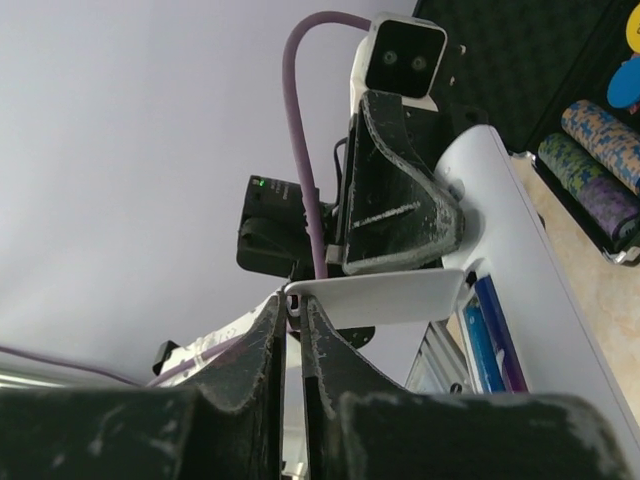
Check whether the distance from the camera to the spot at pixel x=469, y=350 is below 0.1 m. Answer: no
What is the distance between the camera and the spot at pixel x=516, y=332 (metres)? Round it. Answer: approximately 0.12 m
